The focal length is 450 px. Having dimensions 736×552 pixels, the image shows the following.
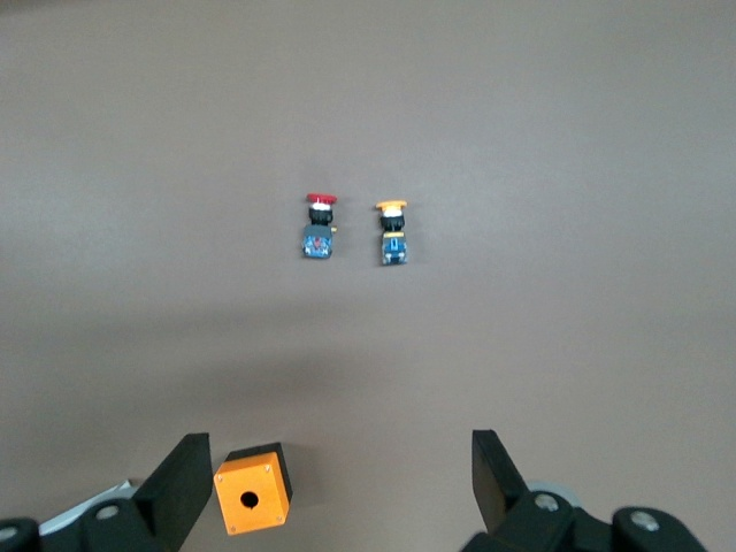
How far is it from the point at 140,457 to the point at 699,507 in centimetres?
76.4

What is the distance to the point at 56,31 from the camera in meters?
0.552

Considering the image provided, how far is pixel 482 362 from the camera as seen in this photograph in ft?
1.929

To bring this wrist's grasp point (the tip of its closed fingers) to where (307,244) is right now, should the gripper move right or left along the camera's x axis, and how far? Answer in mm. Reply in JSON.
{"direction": "left", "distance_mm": 66}

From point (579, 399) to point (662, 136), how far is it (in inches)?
14.13

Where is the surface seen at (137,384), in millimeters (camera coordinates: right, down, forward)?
(-310, 142, 588)

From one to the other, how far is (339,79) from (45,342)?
0.515 metres

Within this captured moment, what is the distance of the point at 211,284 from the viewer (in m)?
0.579

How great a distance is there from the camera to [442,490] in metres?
0.601

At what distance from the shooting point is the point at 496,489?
120 mm

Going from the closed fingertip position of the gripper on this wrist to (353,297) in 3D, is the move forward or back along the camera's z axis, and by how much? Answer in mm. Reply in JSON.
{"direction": "forward", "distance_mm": 417}

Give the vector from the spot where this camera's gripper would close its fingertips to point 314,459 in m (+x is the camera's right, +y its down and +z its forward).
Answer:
(-0.065, 0.185, 0.434)

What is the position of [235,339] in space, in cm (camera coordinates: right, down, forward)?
(-17.8, 8.2, 58.4)

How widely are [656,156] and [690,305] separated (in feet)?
0.658

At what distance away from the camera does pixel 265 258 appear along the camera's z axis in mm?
576

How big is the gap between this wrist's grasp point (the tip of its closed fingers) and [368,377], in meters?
0.431

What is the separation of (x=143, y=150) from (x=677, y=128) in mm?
685

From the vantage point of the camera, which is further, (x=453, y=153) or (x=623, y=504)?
(x=623, y=504)

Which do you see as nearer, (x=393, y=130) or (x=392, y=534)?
(x=393, y=130)

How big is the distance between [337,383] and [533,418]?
266 mm

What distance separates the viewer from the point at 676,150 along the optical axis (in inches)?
22.32

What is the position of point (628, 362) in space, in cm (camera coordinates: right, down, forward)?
(34.4, 11.3, 58.9)

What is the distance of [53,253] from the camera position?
0.574m

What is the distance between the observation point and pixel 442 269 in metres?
0.578
